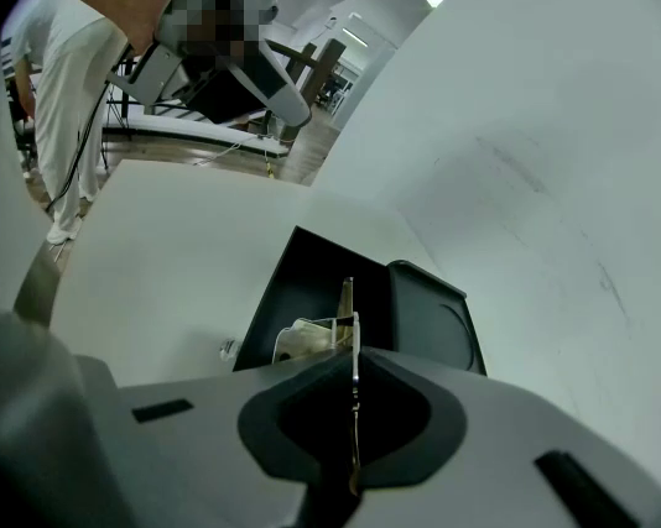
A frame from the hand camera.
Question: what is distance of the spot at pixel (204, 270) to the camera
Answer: Its depth is about 17.8 cm.

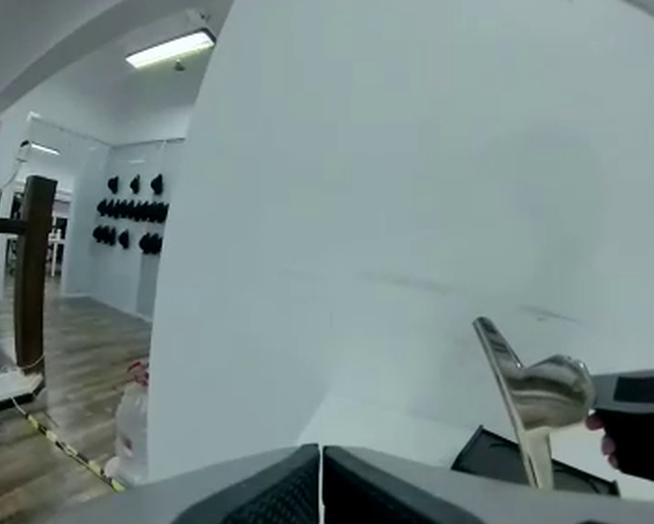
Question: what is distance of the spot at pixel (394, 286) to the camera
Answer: Its depth is about 59.7 cm.

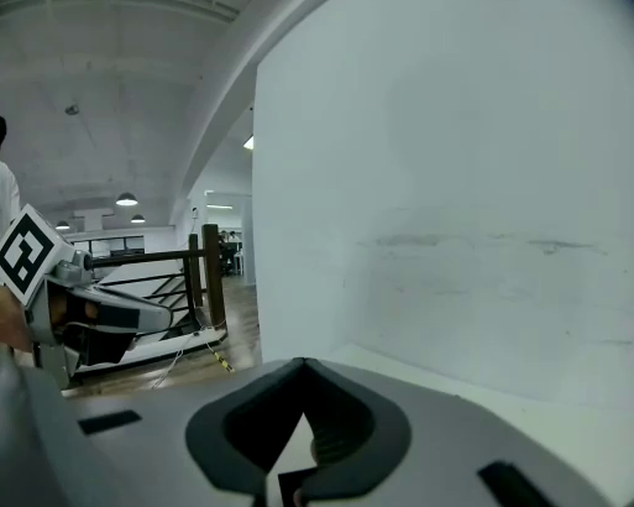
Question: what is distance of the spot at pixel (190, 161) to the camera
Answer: Its depth is about 197.8 cm.

